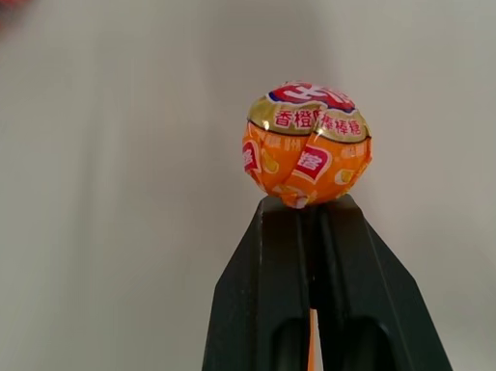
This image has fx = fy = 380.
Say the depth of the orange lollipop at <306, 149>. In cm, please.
approx. 7.3 cm

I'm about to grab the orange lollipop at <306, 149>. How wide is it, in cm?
approx. 2.8 cm

